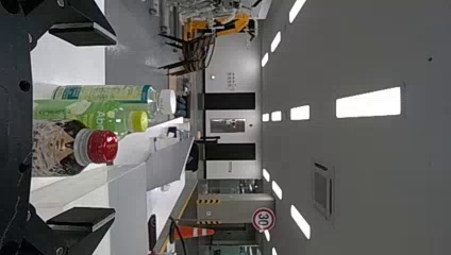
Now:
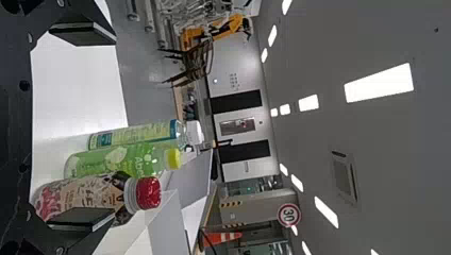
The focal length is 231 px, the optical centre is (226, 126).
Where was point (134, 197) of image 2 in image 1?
[85, 147]
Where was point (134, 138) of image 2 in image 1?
[103, 96]
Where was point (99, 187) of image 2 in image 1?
[48, 130]
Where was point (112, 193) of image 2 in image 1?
[61, 138]
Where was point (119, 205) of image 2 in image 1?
[67, 152]
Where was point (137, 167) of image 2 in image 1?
[98, 122]
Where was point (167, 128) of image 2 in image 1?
[139, 91]
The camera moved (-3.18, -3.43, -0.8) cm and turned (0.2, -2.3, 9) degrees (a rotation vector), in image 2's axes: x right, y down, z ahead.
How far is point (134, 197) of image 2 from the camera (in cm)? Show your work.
In image 1: (85, 147)
Lens distortion: small
With the camera's turn undone = (85, 147) rotated by (-0.2, 2.3, -9) degrees = (102, 168)
Parallax in x = 102 - 134 = -32 px
Pixels from centre = 102 - 226 = -124 px
Depth = (focal length * move right - pixels from centre * move ahead) / parallax = (231 * (-3.18) - (-124) * (-0.8)) / (-32) = (-734.58 - 99.2) / (-32) = -833.78 / (-32) = 26.1 cm
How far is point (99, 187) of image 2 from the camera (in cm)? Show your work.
In image 1: (48, 130)
Lens distortion: small
With the camera's turn undone = (48, 130) rotated by (-0.2, 2.3, -9) degrees = (65, 157)
Parallax in x = 65 - 99 = -34 px
Pixels from centre = 65 - 226 = -161 px
Depth = (focal length * move right - pixels from centre * move ahead) / parallax = (231 * (-3.18) - (-161) * (-0.8)) / (-34) = (-734.58 - 128.8) / (-34) = -863.38 / (-34) = 25.4 cm
